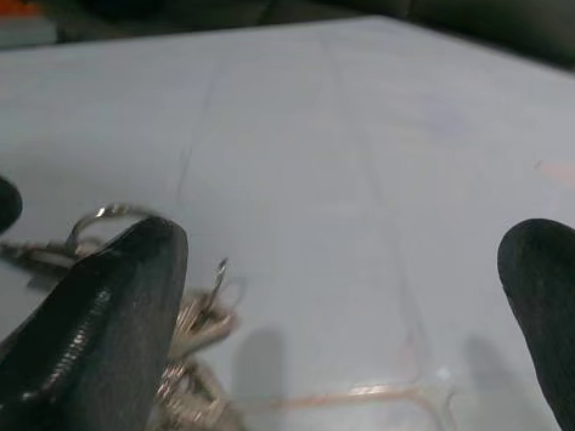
Roughly how far is pixel (541,315) from pixel (359,257) in the actual scene? Tell me briefly.
=> Roughly 139 mm.
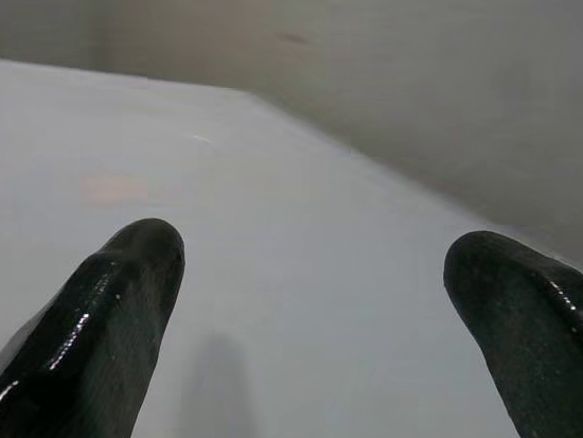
Roughly how far is pixel (155,331) from pixel (454,246) in the actual scene? Tell me briefly.
=> Roughly 68 mm.
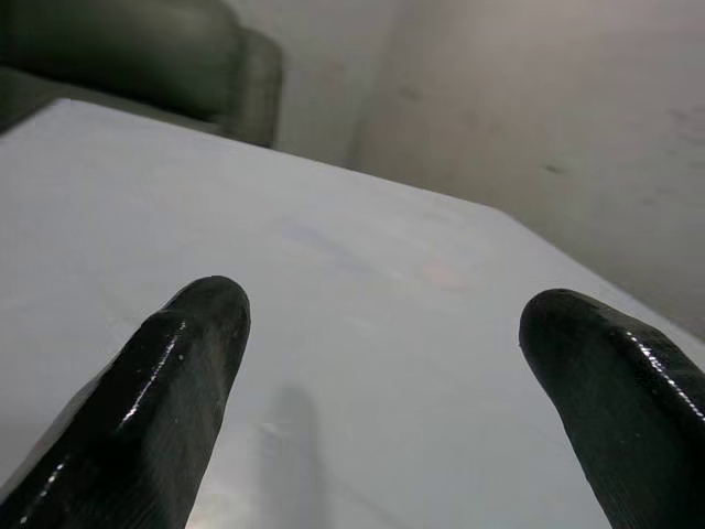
Roughly how far is pixel (657,349) from pixel (590,211) in the actual scene? Tell me briefly.
=> Roughly 915 mm.
